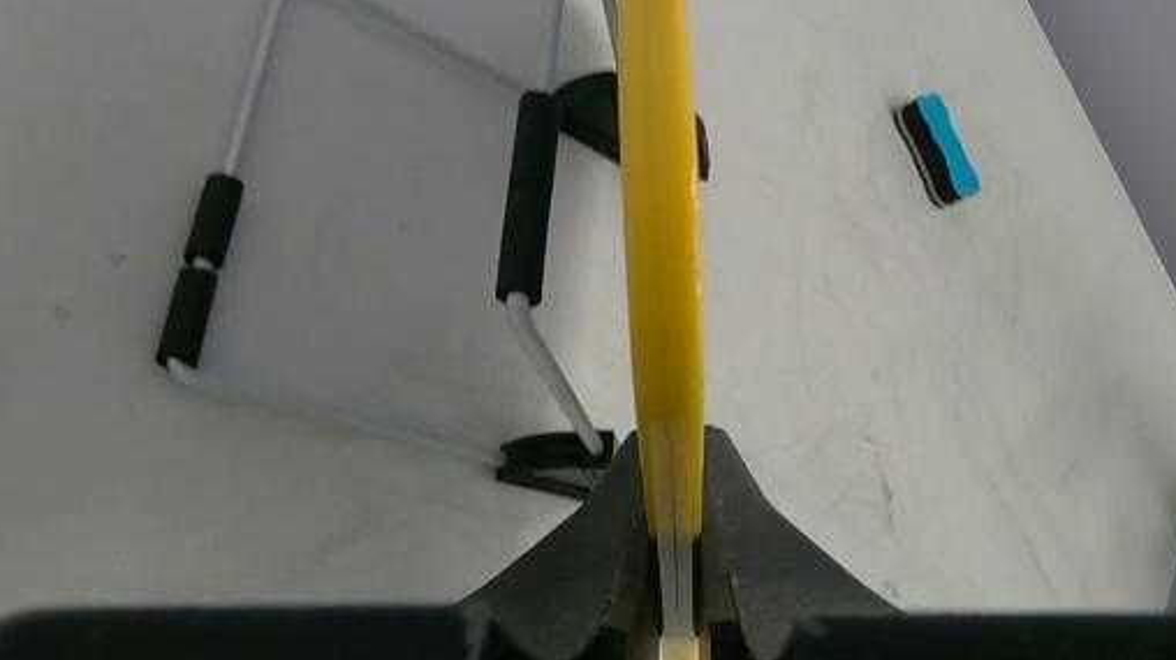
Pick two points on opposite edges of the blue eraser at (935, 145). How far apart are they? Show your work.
True size ≈ 7.0 cm
Edges: (914, 99), (961, 200)
Apparent size = √((961 - 914)² + (200 - 99)²) = 111 px
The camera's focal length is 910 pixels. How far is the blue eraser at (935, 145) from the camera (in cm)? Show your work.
Distance = focal length × true size / apparent size = 910 × 7.0 / 111 = 57.4 cm
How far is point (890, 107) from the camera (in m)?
0.58
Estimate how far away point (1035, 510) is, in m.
0.55
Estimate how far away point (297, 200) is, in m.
0.28
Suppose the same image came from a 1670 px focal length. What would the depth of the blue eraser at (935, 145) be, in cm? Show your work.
Distance = focal length × true size / apparent size = 1670 × 7.0 / 111 = 105.3 cm
